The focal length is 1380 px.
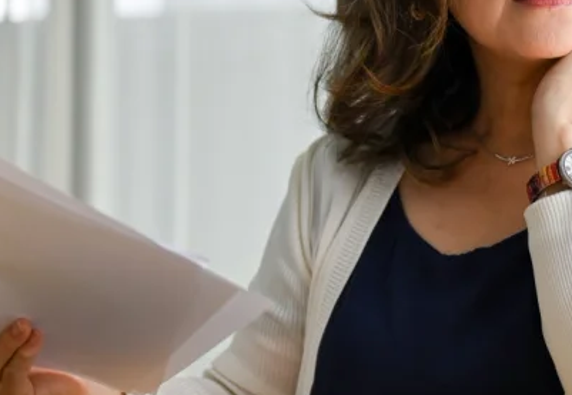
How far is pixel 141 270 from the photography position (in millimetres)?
1026

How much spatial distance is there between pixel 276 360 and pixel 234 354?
0.16 feet

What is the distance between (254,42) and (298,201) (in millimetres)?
1509

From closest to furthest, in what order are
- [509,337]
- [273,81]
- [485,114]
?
[509,337] < [485,114] < [273,81]

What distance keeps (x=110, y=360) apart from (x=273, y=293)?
1.53ft

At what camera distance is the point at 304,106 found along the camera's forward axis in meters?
3.14

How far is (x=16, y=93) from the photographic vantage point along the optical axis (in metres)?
3.25

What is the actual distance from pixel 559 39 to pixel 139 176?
1800 millimetres

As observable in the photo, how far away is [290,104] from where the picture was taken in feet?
10.4

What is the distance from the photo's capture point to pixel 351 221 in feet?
5.36

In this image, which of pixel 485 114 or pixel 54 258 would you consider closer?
pixel 54 258

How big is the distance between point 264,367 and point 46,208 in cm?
70

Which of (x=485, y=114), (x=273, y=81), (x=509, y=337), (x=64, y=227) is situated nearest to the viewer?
(x=64, y=227)

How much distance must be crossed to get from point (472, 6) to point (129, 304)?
70 centimetres

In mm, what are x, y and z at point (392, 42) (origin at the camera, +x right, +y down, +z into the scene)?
(136, -197, 1735)

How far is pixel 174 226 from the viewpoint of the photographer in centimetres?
320

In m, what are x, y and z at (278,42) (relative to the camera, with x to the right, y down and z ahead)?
(-0.02, -0.36, 3.16)

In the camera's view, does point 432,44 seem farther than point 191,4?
No

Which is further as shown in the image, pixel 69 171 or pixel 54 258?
pixel 69 171

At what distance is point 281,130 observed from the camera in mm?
3160

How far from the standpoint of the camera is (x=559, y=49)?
1.55 meters

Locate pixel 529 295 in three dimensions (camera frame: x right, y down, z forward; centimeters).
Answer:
(26, 10, 148)

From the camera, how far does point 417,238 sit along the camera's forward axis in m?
1.60
